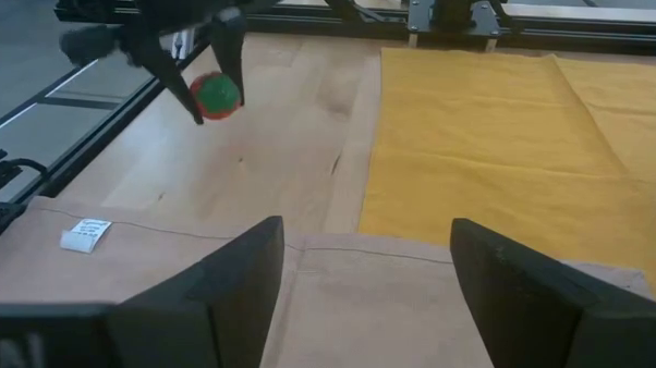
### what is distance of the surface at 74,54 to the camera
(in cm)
Relative to the camera, the surface at 74,54 sits at a depth of 25.4 cm.

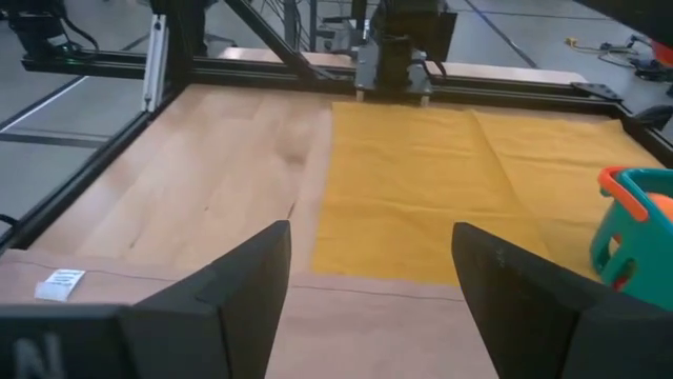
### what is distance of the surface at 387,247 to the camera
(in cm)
Relative to the camera, the surface at 387,247 sits at a depth of 32.5 cm.

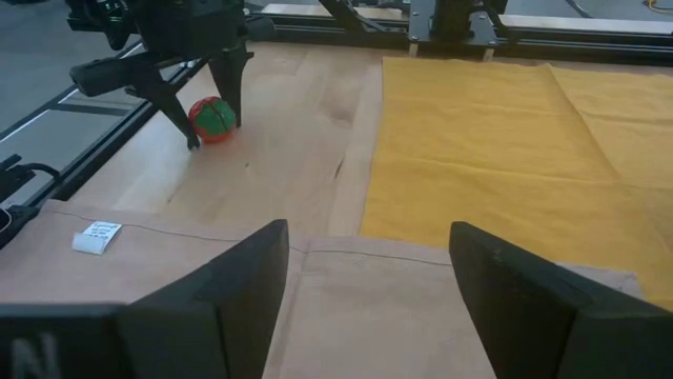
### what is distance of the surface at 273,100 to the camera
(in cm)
Relative to the camera, the surface at 273,100 sits at a depth of 41.3 cm.

